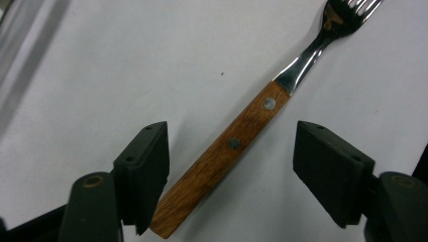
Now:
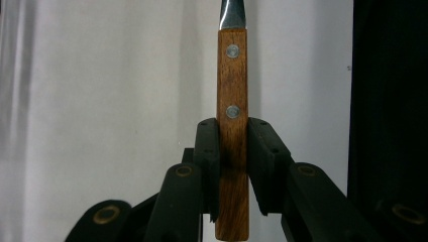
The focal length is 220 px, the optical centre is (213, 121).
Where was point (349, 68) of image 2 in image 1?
out of view
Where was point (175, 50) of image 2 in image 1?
out of view
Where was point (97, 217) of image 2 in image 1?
on the gripper
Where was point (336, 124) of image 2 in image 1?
out of view
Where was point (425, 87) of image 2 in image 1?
out of view
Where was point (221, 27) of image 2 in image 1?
moved
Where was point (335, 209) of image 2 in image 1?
on the gripper
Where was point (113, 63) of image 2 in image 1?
out of view
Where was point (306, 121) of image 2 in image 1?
out of view
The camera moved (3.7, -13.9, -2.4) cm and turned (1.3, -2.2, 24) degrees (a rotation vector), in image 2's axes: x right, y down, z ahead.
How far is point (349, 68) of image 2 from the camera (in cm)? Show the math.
Match in image 1: out of view, so can't triangulate
Depth ≈ 14.6 cm
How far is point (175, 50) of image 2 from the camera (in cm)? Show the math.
Match in image 1: out of view, so can't triangulate
Depth ≈ 14.9 cm
